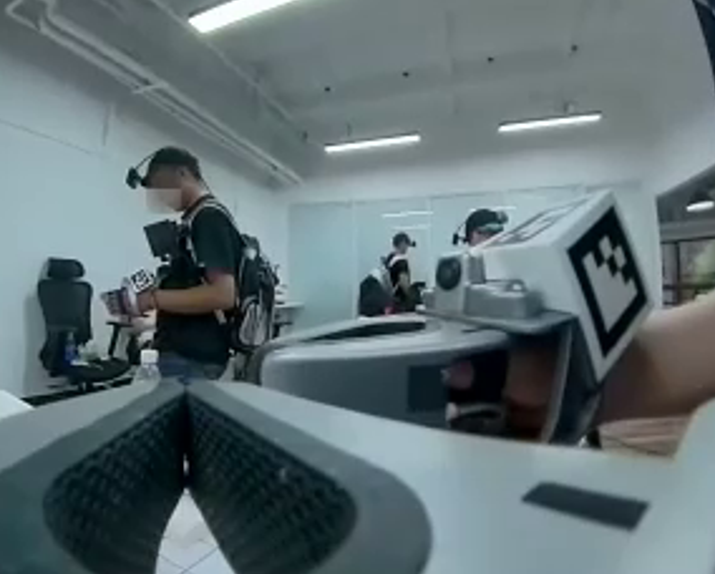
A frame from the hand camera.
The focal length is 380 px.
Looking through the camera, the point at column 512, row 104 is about 209.4 in away.
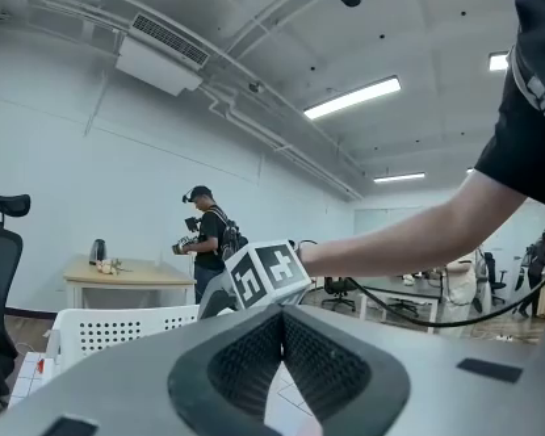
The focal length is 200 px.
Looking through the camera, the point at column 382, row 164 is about 190.8 in away.
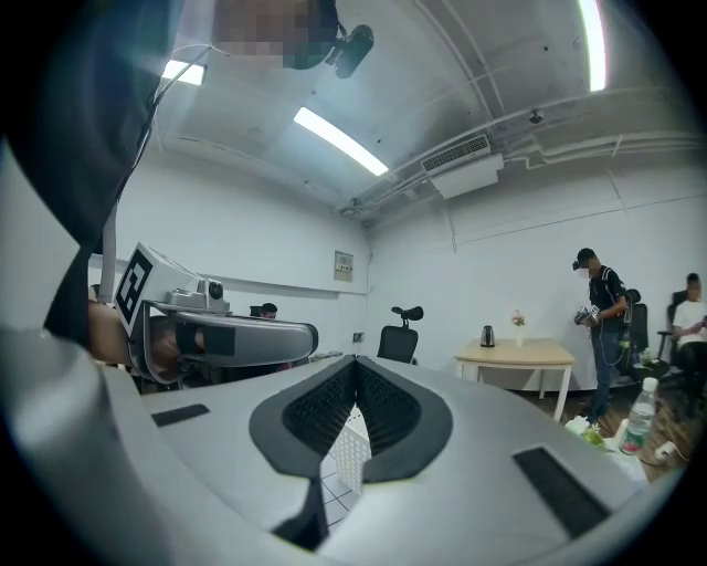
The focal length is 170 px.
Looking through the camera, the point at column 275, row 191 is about 91.4 in away.
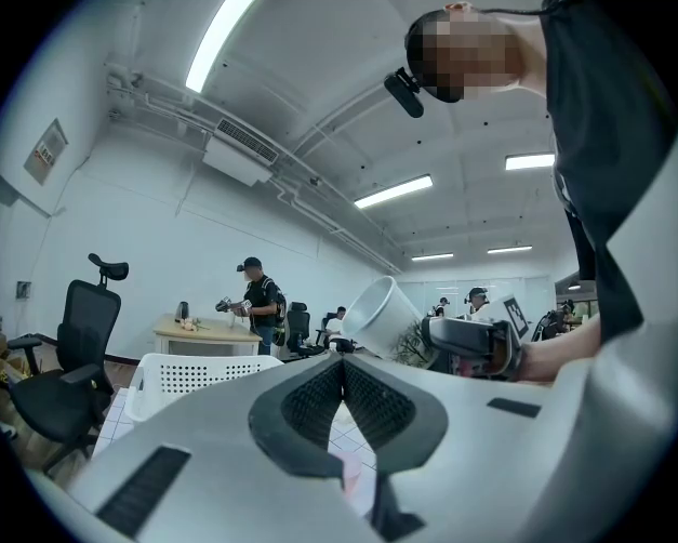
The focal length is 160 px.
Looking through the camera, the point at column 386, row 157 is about 92.2 in away.
